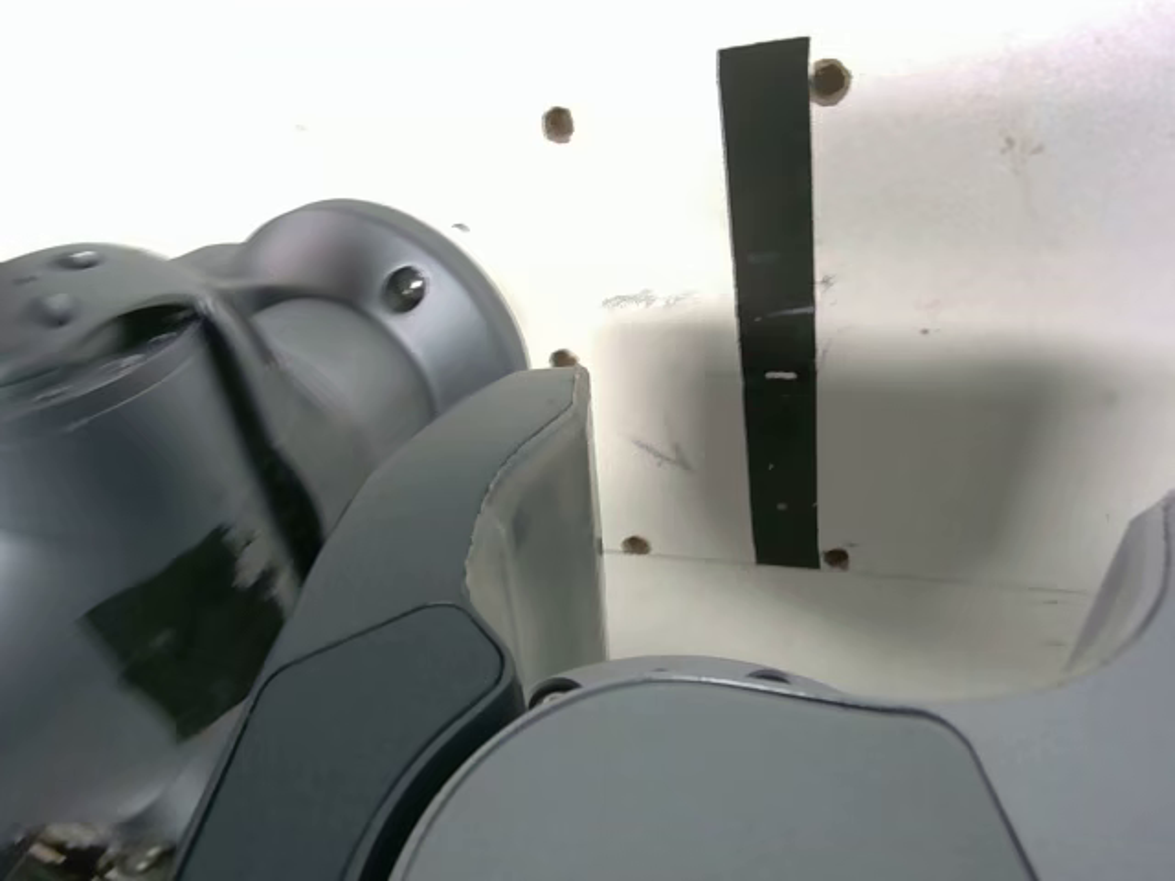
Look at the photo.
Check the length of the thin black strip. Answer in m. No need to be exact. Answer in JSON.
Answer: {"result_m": 0.15}
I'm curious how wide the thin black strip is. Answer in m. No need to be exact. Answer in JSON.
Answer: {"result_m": 0.02}
